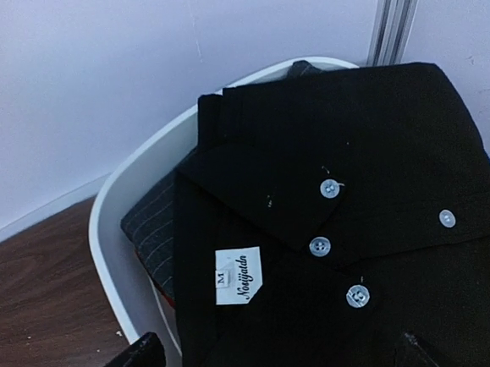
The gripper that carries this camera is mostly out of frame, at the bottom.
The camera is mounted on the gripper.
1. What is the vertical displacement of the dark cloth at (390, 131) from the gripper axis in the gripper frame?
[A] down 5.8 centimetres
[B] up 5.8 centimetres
[B] up 5.8 centimetres
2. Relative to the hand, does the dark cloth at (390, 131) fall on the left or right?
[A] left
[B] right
[B] right
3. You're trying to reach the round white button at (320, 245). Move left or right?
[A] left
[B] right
[B] right
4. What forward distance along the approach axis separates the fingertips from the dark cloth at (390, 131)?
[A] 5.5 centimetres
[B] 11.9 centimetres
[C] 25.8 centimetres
[B] 11.9 centimetres
